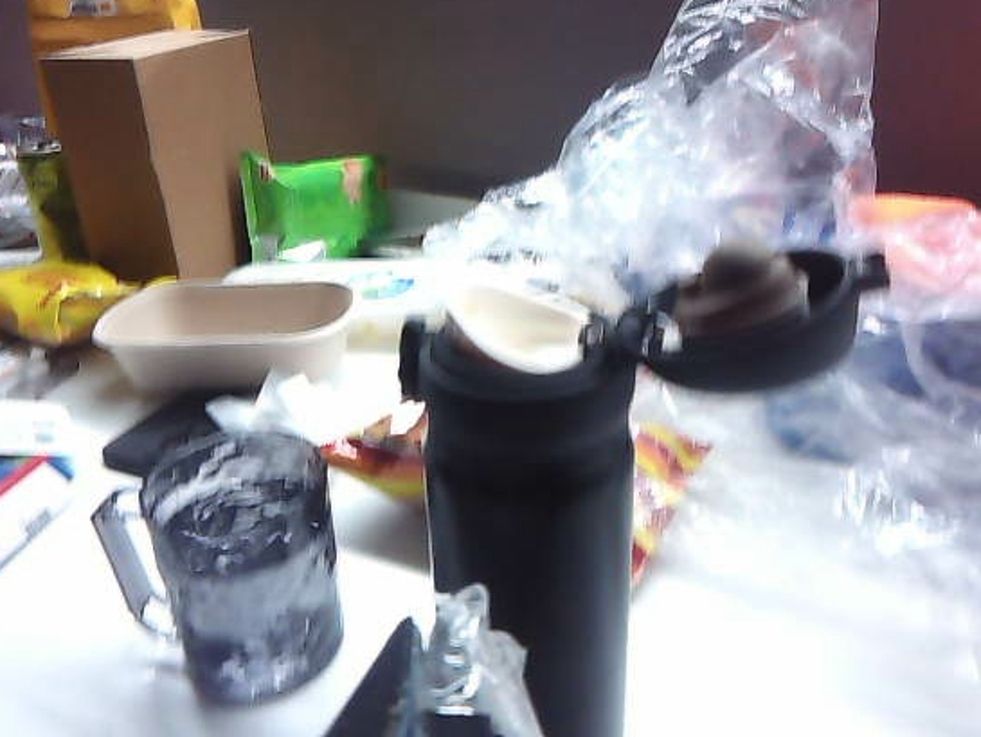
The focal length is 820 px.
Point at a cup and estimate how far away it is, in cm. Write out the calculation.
Position in the image: (254, 483)
Edges: (188, 443), (290, 687)
Size in pixels = √((290 − 188)² + (687 − 443)²) = 264 px
True size ≈ 11.7 cm
Distance from the camera = focal length × true size / size in pixels = 820 × 11.7 / 264 = 36.3 cm
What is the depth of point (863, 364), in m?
0.43
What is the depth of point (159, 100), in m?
0.66
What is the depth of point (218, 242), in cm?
75.0
